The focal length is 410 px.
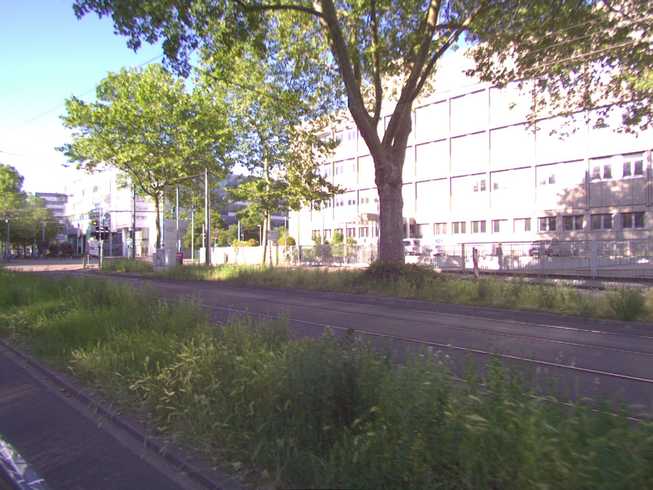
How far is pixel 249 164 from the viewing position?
2556 centimetres

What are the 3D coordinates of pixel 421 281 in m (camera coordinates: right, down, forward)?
(2.94, 1.09, 12.57)

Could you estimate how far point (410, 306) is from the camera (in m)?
11.2

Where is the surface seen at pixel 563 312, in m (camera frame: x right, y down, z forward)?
(5.12, 1.43, 8.80)

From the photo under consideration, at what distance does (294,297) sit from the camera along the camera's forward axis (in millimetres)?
13776

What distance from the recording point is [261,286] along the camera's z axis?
16.2m

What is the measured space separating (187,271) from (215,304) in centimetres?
1030

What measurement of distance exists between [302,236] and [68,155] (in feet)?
133

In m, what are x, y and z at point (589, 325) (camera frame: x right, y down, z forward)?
(5.35, 1.60, 8.29)

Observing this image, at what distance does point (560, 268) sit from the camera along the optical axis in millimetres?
26045

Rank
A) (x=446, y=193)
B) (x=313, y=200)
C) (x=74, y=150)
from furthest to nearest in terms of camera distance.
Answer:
(x=446, y=193), (x=74, y=150), (x=313, y=200)

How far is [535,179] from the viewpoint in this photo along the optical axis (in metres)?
42.3

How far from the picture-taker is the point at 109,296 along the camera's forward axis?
26.7 feet

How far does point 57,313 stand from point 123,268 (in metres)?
23.6

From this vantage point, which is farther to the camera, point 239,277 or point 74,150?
point 74,150

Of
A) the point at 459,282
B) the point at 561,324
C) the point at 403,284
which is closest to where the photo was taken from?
the point at 561,324

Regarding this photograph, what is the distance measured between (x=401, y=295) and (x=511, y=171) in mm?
37764

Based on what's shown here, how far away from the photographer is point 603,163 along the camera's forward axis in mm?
38405

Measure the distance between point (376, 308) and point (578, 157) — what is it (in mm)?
38113

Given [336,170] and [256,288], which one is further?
[336,170]

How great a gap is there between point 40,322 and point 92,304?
1.68 metres

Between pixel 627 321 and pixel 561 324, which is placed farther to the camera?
pixel 561 324

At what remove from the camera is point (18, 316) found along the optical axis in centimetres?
812
